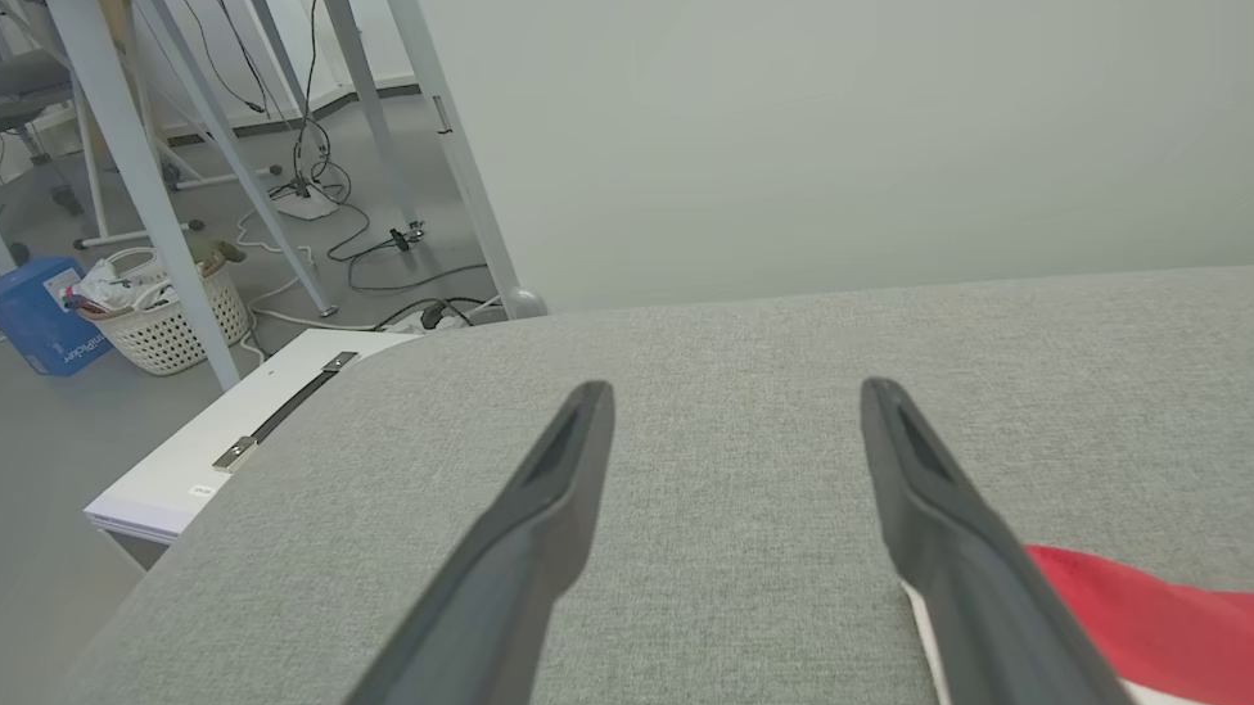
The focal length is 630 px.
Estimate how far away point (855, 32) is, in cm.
50.6
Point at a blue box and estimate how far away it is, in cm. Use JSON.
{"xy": [58, 342], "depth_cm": 121.6}
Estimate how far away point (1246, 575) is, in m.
0.208
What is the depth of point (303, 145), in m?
2.165
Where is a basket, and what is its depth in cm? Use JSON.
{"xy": [149, 335], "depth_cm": 112.5}
